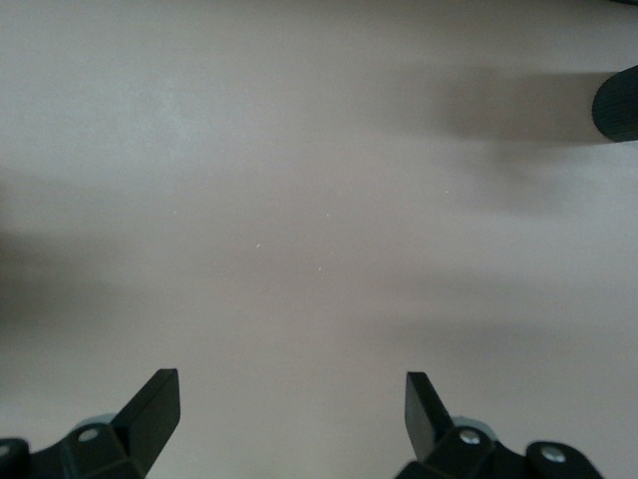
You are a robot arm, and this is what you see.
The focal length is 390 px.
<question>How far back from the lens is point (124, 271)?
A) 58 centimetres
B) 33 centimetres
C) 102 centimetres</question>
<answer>A</answer>
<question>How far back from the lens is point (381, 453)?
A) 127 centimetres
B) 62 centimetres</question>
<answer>B</answer>
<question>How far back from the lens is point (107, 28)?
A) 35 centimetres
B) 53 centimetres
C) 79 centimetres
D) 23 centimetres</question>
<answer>B</answer>
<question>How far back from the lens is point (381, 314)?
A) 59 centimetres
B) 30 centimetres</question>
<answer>A</answer>
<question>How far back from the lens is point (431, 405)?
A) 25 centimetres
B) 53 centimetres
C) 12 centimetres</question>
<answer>C</answer>
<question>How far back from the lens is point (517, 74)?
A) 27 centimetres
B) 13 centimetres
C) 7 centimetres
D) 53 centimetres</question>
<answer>D</answer>
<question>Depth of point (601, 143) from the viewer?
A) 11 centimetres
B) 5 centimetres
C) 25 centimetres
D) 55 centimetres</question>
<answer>D</answer>
